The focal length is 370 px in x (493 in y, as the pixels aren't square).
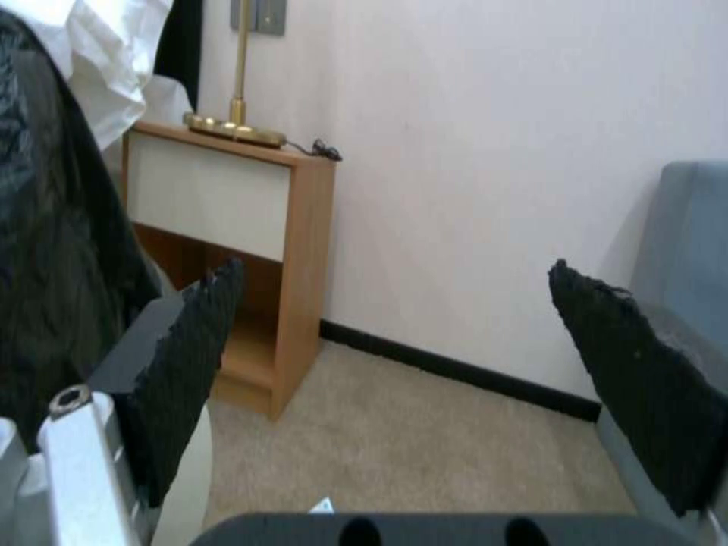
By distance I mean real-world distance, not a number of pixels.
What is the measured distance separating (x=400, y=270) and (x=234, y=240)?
1.593 ft

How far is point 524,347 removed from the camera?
1.033m

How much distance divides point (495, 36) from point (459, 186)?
0.948 feet

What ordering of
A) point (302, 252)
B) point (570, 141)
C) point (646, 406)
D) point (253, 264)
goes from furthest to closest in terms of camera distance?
point (253, 264), point (570, 141), point (302, 252), point (646, 406)

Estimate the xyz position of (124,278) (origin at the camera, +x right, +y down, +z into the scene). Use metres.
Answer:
(-0.123, 0.001, 0.188)

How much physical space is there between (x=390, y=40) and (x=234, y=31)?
0.469 metres

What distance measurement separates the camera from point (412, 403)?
0.942 meters

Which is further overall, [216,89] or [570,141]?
[216,89]

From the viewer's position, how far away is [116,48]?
26.95 inches

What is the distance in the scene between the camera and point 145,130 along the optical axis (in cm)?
74.3

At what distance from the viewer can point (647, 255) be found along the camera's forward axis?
89.8 centimetres

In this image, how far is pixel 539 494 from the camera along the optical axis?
0.756 metres

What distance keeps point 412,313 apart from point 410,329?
0.038 m

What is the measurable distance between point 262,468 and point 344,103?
716 millimetres

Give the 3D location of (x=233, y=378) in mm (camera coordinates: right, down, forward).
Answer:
(-287, 169, 807)

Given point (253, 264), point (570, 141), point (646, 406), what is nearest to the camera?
point (646, 406)

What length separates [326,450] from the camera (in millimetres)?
758

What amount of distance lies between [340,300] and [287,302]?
1.206 feet

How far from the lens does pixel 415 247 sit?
1048 mm

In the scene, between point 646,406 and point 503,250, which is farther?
point 503,250

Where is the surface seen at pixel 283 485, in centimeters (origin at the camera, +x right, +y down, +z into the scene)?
(-14.7, 28.7, 66.9)

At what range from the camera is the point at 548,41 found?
897mm
